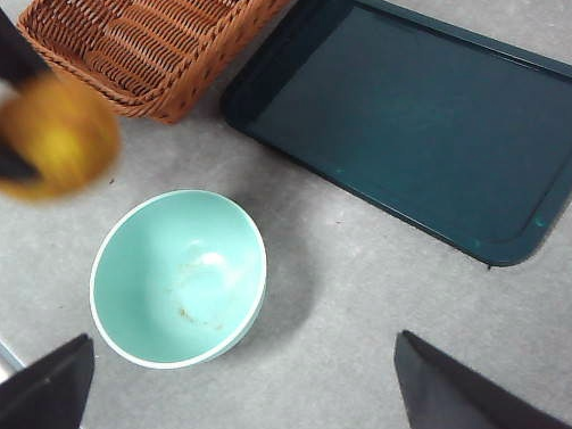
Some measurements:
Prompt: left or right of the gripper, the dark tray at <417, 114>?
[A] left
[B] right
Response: B

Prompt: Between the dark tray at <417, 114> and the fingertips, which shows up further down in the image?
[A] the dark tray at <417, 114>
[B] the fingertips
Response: B

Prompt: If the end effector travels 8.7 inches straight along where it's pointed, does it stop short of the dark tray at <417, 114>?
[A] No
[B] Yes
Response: B

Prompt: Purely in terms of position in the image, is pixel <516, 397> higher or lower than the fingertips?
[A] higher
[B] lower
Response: B

